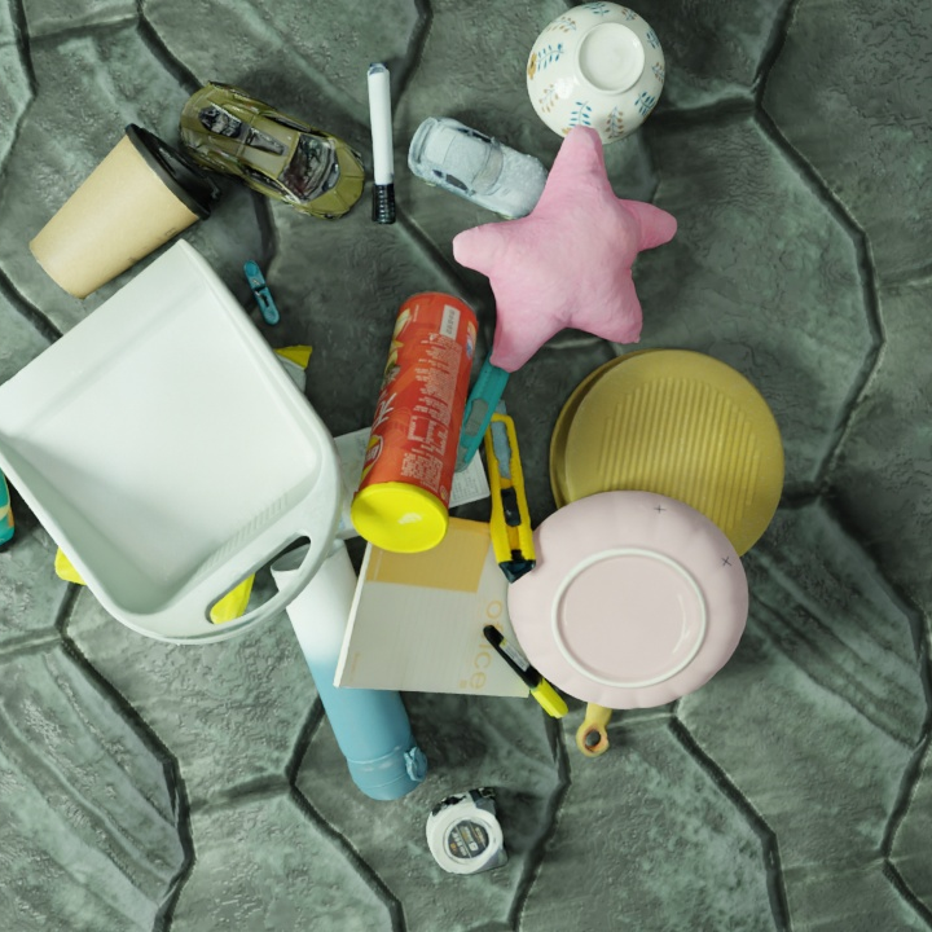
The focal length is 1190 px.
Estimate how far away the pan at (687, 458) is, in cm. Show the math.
Edge pixels: (548, 456), (785, 456)
Real size across the line of sight ≈ 20.1 cm
Apparent size = 785 - 548 = 237 px
Distance from the camera = focal length · real size / apparent size = 1190 · 20.1 / 237 = 100.9 cm
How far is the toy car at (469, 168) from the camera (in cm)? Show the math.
Edge pixels: (412, 137), (540, 196)
Real size across the line of sight ≈ 11.6 cm
Apparent size = √((540 - 412)² + (196 - 137)²) = 141 px
Distance from the camera = focal length · real size / apparent size = 1190 · 11.6 / 141 = 97.9 cm
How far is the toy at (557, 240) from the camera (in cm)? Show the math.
Edge pixels: (493, 364), (662, 209)
Real size across the line of sight ≈ 18.8 cm
Apparent size = √((662 - 493)² + (364 - 209)²) = 229 px
Distance from the camera = focal length · real size / apparent size = 1190 · 18.8 / 229 = 97.7 cm
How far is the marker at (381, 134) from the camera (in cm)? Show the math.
Edge pixels: (377, 62), (385, 224)
Real size across the line of sight ≈ 13.4 cm
Apparent size = √((385 - 377)² + (224 - 62)²) = 162 px
Distance from the camera = focal length · real size / apparent size = 1190 · 13.4 / 162 = 98.4 cm
